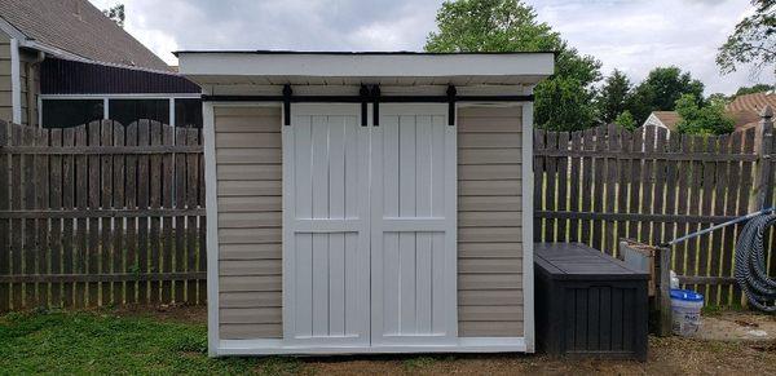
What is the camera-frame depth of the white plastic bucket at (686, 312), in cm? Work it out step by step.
Edge pixels: (686, 289), (686, 336)
Physical size parallel to the image plane ≈ 36.6 cm
Size in pixels = 336 − 289 = 47 px
Focal length ≈ 550 px
Distance = focal length × physical size / size in pixels = 550 × 36.6 / 47 = 428.3 cm
